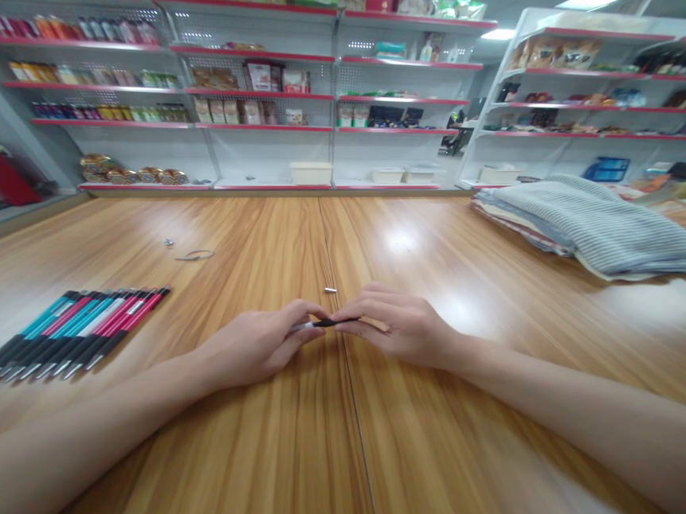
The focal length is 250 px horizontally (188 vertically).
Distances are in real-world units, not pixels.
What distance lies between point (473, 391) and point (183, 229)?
573 millimetres

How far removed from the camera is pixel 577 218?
1.450 feet

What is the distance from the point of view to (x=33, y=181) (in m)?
2.383

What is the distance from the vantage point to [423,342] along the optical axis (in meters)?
0.211

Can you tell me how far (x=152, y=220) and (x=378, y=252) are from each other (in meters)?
0.501

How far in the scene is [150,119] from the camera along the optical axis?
2022 millimetres

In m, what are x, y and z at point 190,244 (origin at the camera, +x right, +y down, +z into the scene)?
(-0.279, -0.030, 0.445)

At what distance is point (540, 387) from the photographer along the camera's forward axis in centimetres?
19.9

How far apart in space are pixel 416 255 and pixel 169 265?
41.3 cm

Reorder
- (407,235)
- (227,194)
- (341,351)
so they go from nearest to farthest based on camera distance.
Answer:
(341,351), (407,235), (227,194)

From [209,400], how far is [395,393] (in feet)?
0.540

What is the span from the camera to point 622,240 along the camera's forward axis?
1.332 feet

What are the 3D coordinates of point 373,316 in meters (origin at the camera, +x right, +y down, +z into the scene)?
(0.026, 0.068, 0.214)

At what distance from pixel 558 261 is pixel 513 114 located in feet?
10.082

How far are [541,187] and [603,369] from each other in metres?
0.490

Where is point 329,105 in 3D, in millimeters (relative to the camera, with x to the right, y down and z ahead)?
(-119, -1751, 2125)

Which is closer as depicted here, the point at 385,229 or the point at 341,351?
the point at 341,351

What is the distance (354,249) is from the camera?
1.502ft

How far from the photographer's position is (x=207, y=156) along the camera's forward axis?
2.475 metres

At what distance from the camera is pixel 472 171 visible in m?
3.043

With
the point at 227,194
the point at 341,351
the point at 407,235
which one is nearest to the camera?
the point at 341,351

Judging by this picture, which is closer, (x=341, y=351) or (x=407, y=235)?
(x=341, y=351)
